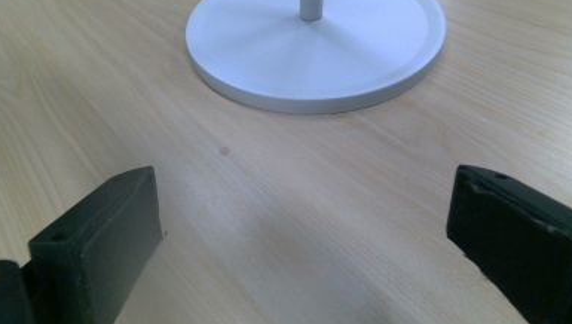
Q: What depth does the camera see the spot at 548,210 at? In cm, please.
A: 6.8 centimeters.
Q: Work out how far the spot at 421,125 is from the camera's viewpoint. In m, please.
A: 0.202 meters.
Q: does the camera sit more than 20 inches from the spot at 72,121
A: No.
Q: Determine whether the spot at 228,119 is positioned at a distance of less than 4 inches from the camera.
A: No.
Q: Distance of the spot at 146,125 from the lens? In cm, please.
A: 21.3 centimeters.
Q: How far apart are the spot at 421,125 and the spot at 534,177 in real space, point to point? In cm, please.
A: 6.3 centimeters.
